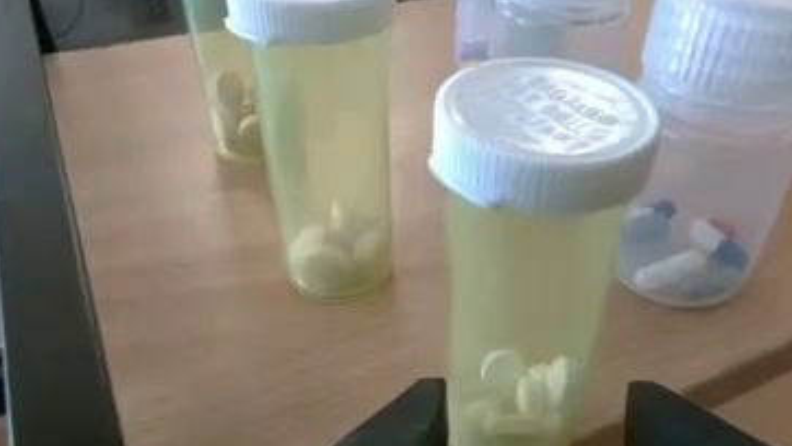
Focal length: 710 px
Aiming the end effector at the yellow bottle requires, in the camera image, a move up.
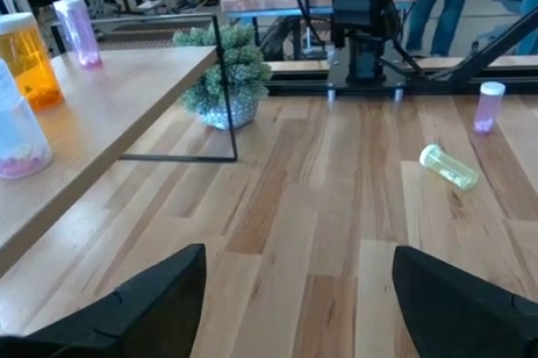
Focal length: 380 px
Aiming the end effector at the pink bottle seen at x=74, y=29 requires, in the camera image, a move up.
